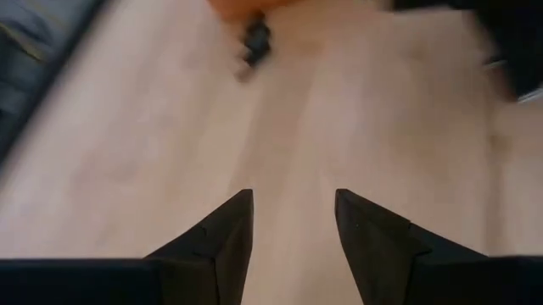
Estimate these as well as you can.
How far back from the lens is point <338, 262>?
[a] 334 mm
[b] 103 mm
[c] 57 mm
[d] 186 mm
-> d
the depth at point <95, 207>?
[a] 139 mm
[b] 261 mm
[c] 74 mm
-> b
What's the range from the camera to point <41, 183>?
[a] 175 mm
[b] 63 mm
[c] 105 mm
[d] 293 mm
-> d
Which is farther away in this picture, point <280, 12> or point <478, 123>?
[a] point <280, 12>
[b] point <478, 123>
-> a
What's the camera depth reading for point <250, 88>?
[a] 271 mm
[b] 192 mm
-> a
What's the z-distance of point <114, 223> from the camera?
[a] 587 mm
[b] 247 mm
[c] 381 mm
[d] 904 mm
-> b
